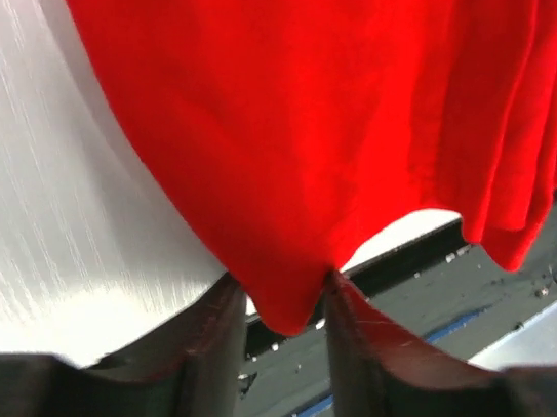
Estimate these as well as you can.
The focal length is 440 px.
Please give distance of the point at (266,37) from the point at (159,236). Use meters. 0.061 meters
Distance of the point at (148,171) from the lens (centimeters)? 11.5 centimeters
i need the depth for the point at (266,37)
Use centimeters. 10.5 centimeters
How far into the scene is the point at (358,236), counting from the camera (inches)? 6.1 inches
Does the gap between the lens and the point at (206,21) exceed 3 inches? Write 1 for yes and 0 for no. 1
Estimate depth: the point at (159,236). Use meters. 0.127 meters
